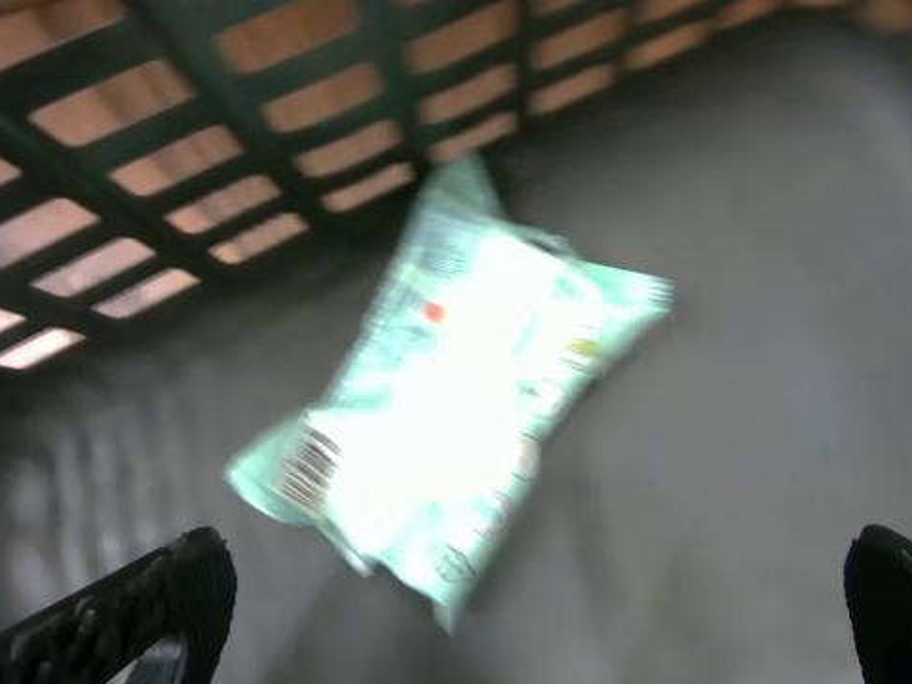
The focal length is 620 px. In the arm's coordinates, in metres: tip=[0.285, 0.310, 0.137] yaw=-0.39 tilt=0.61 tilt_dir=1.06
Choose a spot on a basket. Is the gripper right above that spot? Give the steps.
Basket: pixel (223, 149)
Where the gripper would land: (513, 504)
Gap right in the picture ~ -0.078 m
Gap up in the picture ~ 0.091 m
Picture right, in the arm's axes = (cos(yaw), sin(yaw)) = (cos(-0.39), sin(-0.39)) = (0.925, -0.380)
Picture up, in the arm's axes = (-sin(yaw), cos(yaw)) = (0.380, 0.925)
Move = gap right * picture right + gap up * picture up = -0.078 * (0.925, -0.380) + 0.091 * (0.380, 0.925) = (-0.038, 0.114) m
New position = tip + move = (0.285, 0.310) + (-0.038, 0.114) = (0.247, 0.424) m
Distance to move = sqrt((-0.038)**2 + 0.114**2) = 0.120 m
Lined up (within 0.02 m)? 0.120 >= 0.02, so no
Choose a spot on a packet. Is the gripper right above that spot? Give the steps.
Packet: pixel (500, 320)
Where the gripper would land: (513, 504)
Gap right in the picture ~ -0.005 m
Gap up in the picture ~ 0.054 m
Picture right, in the arm's axes = (cos(yaw), sin(yaw)) = (cos(-0.39), sin(-0.39)) = (0.925, -0.380)
Picture up, in the arm's axes = (-sin(yaw), cos(yaw)) = (0.380, 0.925)
Move = gap right * picture right + gap up * picture up = -0.005 * (0.925, -0.380) + 0.054 * (0.380, 0.925) = (0.016, 0.052) m
New position = tip + move = (0.285, 0.310) + (0.016, 0.052) = (0.301, 0.362) m
Distance to move = sqrt(0.016**2 + 0.052**2) = 0.054 m
Lined up (within 0.02 m)? 0.054 >= 0.02, so no
